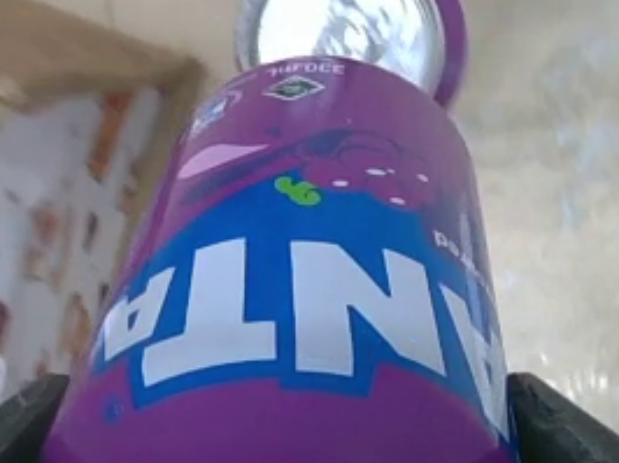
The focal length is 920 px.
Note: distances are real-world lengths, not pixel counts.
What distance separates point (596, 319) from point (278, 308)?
27.9cm

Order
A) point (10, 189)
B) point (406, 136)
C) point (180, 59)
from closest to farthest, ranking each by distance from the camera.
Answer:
point (406, 136)
point (10, 189)
point (180, 59)

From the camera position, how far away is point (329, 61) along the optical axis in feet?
0.584

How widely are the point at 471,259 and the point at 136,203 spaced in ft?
0.842

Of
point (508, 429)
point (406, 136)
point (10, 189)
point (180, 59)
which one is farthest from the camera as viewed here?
point (180, 59)

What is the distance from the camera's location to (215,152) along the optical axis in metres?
0.150

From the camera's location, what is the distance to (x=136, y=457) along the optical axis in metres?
0.096

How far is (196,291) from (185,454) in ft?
0.084

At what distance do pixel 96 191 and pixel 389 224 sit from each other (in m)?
0.222

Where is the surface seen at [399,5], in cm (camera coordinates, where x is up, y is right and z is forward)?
(5.9, 2.3, 24.4)

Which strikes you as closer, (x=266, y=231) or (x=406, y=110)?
(x=266, y=231)

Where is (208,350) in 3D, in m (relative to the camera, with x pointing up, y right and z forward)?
(-0.014, -0.012, 0.104)

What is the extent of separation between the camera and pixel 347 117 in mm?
157

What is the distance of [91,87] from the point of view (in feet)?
0.899

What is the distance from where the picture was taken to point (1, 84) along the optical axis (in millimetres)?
224

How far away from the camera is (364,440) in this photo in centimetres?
9.5

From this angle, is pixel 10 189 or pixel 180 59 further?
pixel 180 59

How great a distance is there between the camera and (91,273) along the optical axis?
353 mm

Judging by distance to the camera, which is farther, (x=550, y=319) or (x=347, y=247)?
(x=550, y=319)

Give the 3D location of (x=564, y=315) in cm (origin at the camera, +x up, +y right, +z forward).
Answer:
(-3.3, 10.1, 36.3)

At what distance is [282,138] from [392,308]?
45mm

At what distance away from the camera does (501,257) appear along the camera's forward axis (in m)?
0.363

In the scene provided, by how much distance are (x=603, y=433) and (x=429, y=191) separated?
0.047m
